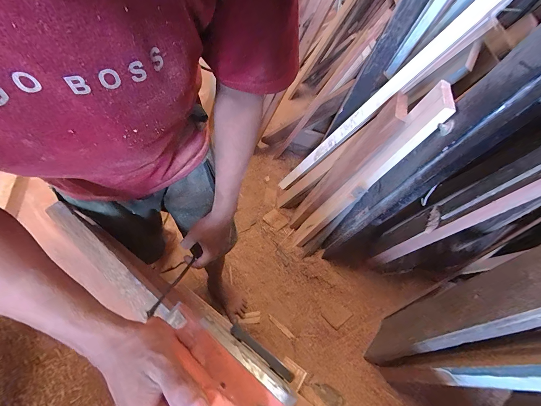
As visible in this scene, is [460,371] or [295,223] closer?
[460,371]

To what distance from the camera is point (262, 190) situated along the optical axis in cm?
150.0

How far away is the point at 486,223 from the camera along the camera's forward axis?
109.4 cm

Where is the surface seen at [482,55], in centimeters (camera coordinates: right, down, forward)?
(59.2, -41.2, 73.2)

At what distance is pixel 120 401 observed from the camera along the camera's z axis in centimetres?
21.8

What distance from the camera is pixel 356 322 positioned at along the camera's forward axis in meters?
1.011

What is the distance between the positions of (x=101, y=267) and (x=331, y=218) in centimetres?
77.6

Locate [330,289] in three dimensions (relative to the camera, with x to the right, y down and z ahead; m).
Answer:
(0.256, 0.370, 1.115)

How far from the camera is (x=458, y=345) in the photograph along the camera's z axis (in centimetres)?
55.4

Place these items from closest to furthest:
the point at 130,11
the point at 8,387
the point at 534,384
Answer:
1. the point at 130,11
2. the point at 534,384
3. the point at 8,387

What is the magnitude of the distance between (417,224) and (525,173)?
398 millimetres

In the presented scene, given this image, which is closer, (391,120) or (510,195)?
(510,195)

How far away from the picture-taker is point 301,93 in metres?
2.168

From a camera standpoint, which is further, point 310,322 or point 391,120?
point 310,322

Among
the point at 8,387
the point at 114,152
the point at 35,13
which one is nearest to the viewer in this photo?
the point at 35,13

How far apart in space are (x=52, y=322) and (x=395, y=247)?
3.038 feet

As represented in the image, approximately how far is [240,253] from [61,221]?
86.9 cm

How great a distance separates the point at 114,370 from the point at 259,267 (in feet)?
3.418

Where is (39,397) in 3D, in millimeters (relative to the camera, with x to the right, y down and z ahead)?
(-608, 511, 690)

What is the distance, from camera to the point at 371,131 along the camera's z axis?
2.635ft

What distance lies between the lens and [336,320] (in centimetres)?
105.3

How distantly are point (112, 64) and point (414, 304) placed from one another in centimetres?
112.8

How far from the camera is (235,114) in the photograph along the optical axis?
1.342ft
